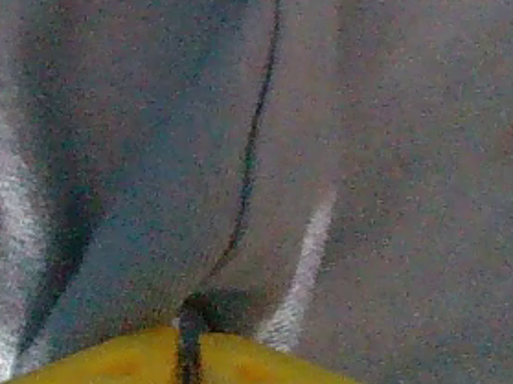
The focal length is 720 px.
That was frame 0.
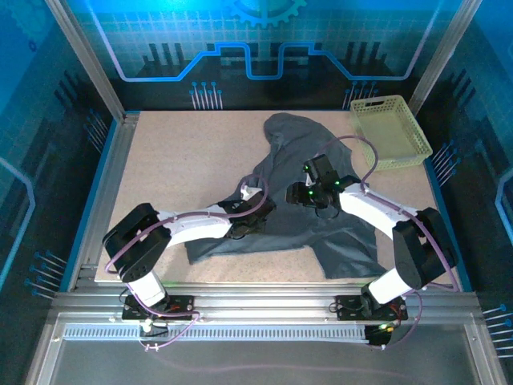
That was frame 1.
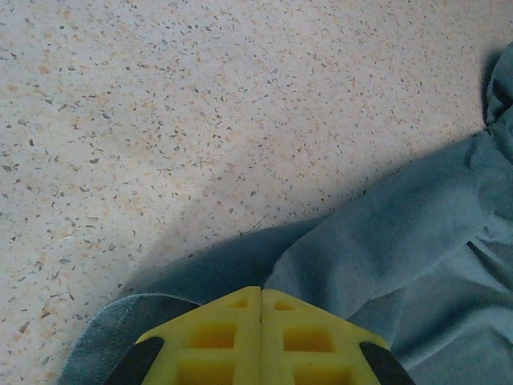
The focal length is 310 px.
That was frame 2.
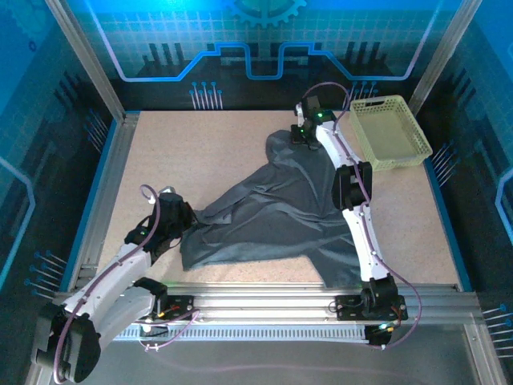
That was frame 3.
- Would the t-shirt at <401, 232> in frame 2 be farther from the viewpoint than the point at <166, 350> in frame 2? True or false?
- true
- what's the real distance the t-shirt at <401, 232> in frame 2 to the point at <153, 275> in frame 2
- 6.2 in
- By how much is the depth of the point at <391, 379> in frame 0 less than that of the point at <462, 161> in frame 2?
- 5.8 in
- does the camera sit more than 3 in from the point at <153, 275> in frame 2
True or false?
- true
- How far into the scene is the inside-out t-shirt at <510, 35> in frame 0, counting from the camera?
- 5.2 in
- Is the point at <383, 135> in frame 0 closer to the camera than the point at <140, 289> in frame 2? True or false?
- true
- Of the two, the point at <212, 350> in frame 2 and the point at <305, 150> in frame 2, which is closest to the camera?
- the point at <212, 350> in frame 2
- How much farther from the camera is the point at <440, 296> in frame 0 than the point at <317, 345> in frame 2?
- 2.3 in
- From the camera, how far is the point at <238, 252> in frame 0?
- 3.9 in
